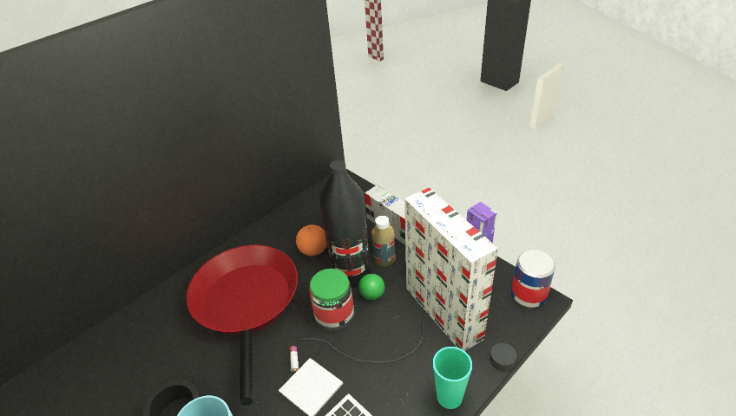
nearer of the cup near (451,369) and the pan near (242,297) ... the cup
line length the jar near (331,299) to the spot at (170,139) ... 46.0 cm
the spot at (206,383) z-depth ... 100.1 cm
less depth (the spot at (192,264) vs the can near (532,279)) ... the can near (532,279)
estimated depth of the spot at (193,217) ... 118.2 cm
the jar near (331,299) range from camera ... 100.2 cm
